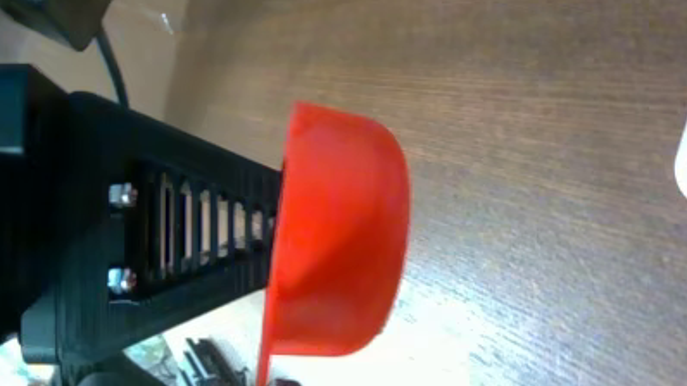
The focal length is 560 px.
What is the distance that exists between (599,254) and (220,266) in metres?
0.148

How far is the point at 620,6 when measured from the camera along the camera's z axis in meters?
0.231

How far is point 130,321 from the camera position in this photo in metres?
0.129

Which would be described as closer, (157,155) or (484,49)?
(157,155)

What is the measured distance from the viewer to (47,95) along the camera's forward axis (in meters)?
0.116

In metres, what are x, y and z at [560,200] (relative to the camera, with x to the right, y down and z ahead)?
(0.085, 0.003, 0.239)

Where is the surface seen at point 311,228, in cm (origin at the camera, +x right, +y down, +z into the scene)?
(-0.7, 0.7, 11.5)

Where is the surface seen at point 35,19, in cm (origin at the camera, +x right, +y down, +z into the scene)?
(-8.1, -4.6, 13.8)

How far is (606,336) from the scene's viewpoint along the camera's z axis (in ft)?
0.701

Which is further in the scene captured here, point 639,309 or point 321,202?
point 639,309

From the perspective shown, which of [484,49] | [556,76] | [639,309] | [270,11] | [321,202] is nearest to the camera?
[321,202]

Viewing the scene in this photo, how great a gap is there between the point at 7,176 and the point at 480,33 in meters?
0.240

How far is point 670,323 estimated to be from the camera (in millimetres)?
197

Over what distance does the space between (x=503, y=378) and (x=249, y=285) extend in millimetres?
147

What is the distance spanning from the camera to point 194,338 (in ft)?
1.841

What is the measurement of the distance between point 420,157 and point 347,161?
0.196 meters

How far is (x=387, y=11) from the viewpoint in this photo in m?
0.364

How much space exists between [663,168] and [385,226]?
13.2cm

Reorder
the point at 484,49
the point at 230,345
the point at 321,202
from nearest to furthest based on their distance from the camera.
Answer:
1. the point at 321,202
2. the point at 484,49
3. the point at 230,345

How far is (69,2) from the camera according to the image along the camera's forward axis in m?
0.141

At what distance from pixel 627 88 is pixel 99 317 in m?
0.199

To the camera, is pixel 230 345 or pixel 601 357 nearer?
pixel 601 357

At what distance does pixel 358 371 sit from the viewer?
0.329 meters
